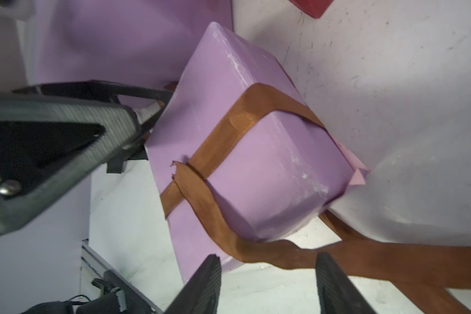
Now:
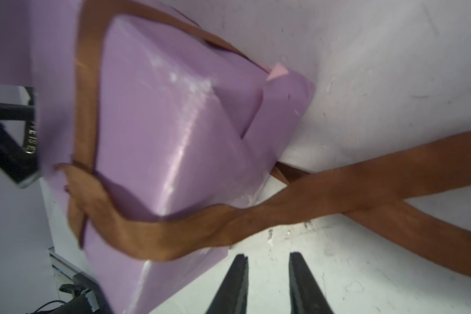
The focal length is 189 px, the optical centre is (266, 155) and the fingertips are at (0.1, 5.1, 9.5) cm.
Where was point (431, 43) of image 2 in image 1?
out of view
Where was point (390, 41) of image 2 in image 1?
[451, 139]
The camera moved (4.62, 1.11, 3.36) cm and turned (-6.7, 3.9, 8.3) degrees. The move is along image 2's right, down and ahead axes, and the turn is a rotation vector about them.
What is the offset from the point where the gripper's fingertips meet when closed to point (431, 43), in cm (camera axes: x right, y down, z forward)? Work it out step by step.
Same point in image 1: out of view, so can't triangulate
Depth by eye ≈ 8.4 cm
Right of the camera ≈ 7.4 cm
Down from the camera ≈ -4.7 cm
From the fingertips = (right, down, depth) - fingertips = (7.4, -4.7, 8.4) - (0.1, 5.1, 9.5) = (7.3, -9.8, -1.1) cm
If I closed now, would that point be between the fingertips? no
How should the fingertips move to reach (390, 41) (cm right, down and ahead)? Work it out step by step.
Same point in image 1: (451, 139)
Lens distortion: small, but non-square pixels can throw off triangulation
Depth by eye ≈ 9.2 cm
Right of the camera ≈ 6.0 cm
Down from the camera ≈ -5.2 cm
From the fingertips = (right, down, depth) - fingertips = (6.0, -5.2, 9.2) - (0.1, 5.1, 9.5) = (5.9, -10.3, -0.3) cm
If I closed now, would that point be between the fingertips? no
